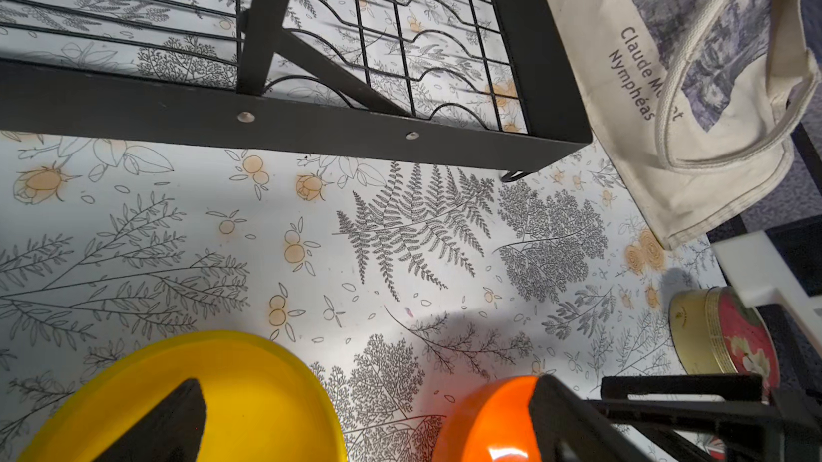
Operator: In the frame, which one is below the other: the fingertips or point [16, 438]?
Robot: point [16, 438]
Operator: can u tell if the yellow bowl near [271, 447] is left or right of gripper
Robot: left
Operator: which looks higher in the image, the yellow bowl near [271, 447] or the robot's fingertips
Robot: the robot's fingertips
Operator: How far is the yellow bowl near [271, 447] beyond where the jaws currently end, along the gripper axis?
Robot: ~2.8 centimeters
